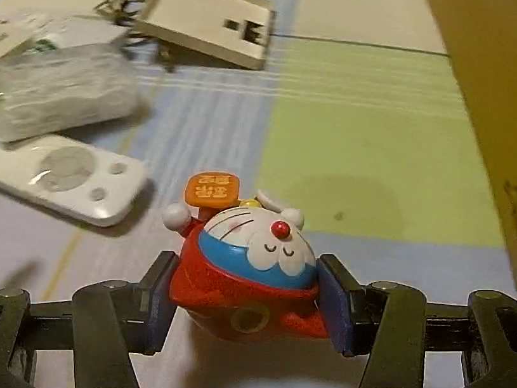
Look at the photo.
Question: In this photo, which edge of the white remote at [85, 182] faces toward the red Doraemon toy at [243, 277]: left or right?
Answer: right

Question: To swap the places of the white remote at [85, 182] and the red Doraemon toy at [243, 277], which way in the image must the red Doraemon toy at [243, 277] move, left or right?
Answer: left

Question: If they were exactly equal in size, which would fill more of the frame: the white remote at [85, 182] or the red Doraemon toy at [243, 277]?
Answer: the red Doraemon toy

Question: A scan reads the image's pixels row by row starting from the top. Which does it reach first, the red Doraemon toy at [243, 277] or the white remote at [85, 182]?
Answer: the white remote

